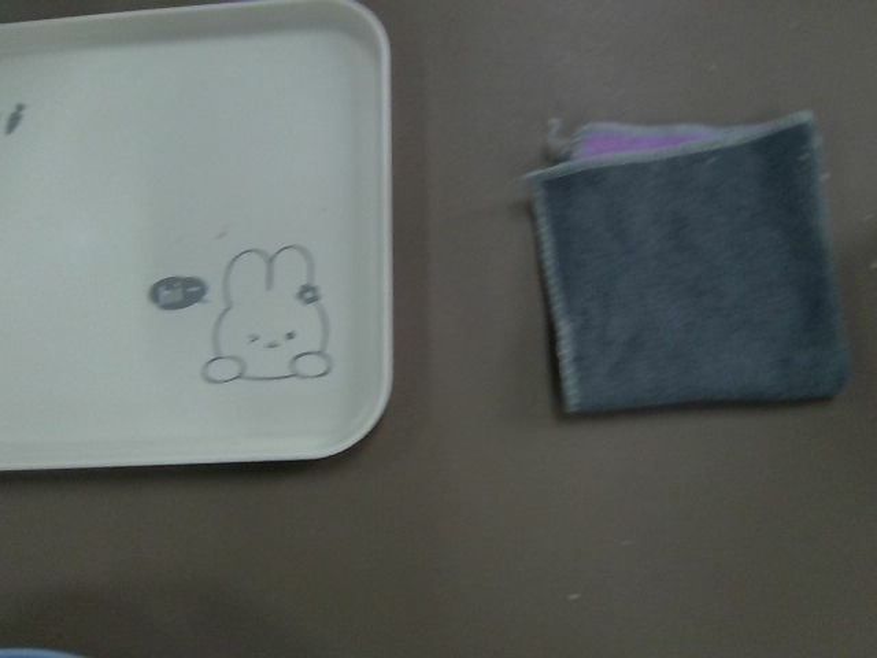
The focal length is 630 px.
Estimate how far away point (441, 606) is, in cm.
27.0
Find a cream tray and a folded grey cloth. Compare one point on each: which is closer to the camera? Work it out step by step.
Cream tray: pixel (193, 235), depth ~ 30.5 cm
Folded grey cloth: pixel (692, 273), depth ~ 27.5 cm
Comparison: 27.5 < 30.5
Answer: folded grey cloth
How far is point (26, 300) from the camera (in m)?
0.30
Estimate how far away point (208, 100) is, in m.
0.32
